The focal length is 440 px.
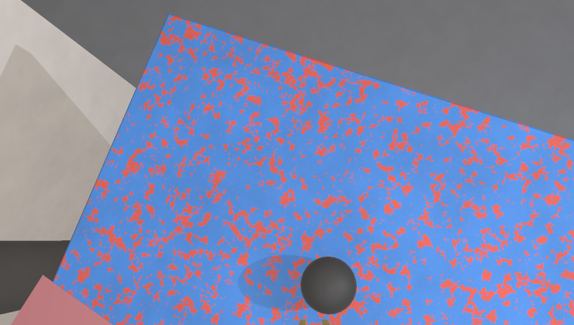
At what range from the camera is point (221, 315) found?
1.204ft

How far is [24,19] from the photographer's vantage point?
0.63m

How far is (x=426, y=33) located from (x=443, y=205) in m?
0.85

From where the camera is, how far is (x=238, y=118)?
0.40m

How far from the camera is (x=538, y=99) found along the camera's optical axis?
3.436 ft

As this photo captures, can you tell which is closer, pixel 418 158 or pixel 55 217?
pixel 418 158

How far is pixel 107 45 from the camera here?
119.2 cm

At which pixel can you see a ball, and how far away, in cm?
(328,285), 32.1 cm

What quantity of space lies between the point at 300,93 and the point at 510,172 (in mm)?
186

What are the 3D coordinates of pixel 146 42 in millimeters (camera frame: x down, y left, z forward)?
(-318, 373, 1181)

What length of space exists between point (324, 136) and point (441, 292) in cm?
15.8

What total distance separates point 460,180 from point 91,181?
2.559ft

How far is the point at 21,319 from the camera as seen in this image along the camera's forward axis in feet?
1.26

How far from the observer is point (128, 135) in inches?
15.86

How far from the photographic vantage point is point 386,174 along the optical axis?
37.2cm

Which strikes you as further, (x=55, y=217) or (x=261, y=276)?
(x=55, y=217)

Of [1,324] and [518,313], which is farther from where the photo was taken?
[1,324]

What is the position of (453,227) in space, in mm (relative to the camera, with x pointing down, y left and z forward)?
(52, -135, 359)
